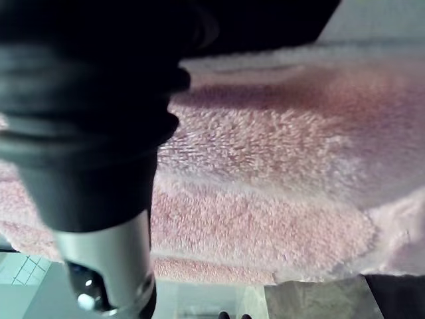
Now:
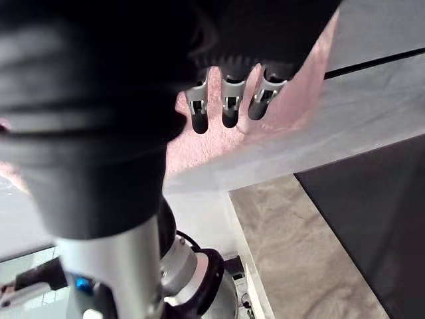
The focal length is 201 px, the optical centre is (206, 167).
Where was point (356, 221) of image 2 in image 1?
out of view
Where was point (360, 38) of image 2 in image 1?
out of view
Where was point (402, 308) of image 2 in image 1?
out of view
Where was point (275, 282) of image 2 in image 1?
out of view
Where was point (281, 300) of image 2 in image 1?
out of view
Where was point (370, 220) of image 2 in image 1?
out of view
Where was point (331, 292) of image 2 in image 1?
out of view
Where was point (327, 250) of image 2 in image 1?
out of view
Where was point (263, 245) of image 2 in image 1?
out of view
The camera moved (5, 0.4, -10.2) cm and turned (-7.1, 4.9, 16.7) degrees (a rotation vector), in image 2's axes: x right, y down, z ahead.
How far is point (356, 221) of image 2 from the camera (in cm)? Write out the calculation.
In image 1: out of view, so can't triangulate
Estimated depth ≈ 38.4 cm
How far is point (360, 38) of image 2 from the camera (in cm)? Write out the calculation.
In image 1: out of view, so can't triangulate
Estimated depth ≈ 22.8 cm
